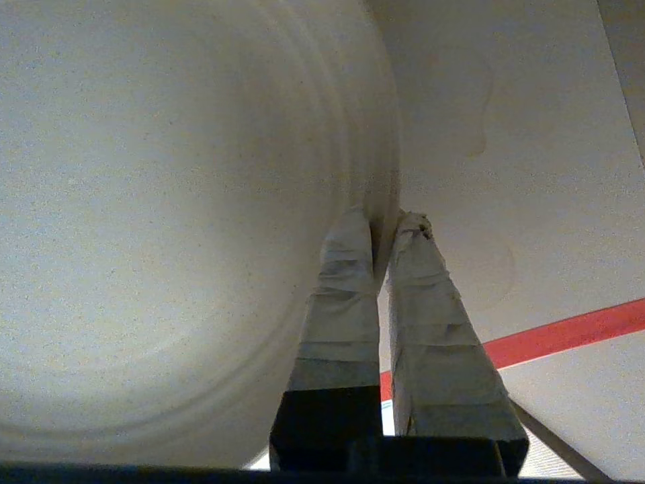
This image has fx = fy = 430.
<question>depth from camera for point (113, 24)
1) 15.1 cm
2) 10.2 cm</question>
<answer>1</answer>
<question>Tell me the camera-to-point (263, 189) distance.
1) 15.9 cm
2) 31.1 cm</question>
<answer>1</answer>
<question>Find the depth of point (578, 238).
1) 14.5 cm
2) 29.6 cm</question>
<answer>1</answer>
